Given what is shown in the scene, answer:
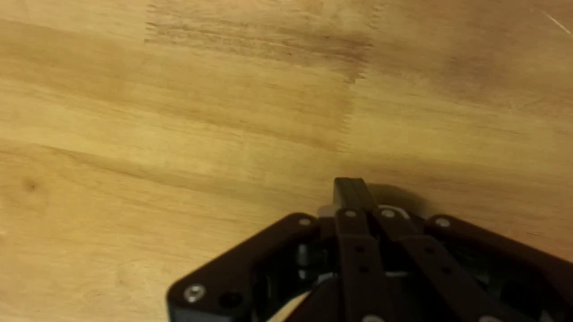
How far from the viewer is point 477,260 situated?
109 millimetres

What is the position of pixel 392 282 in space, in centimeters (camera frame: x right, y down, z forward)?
(3.0, 3.4, 9.3)

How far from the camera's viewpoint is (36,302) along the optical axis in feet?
0.857

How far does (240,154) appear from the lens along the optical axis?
21.8cm

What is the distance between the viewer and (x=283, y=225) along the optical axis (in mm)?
118

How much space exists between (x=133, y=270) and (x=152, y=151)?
0.319 feet

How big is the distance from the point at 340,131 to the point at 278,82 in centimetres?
5.0

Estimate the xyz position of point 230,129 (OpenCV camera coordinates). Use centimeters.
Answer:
(-3.7, -2.1, 21.3)

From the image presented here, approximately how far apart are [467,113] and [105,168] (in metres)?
0.239

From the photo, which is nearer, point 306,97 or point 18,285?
point 306,97

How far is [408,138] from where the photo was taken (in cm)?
21.0

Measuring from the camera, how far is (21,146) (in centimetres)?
22.2

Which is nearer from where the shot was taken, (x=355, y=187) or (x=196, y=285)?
(x=196, y=285)

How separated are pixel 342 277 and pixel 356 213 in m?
0.045

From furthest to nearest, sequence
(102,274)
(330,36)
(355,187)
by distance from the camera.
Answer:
1. (102,274)
2. (330,36)
3. (355,187)

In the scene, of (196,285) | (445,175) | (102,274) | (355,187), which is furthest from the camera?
(102,274)

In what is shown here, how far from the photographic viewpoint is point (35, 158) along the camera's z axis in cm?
22.4

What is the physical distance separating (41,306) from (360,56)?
0.306m

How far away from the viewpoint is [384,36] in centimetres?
19.3

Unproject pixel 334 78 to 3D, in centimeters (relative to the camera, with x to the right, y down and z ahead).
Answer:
(2.9, -5.2, 20.1)

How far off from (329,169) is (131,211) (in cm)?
14.2

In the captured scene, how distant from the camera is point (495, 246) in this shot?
0.347ft

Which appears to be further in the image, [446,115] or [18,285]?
[18,285]
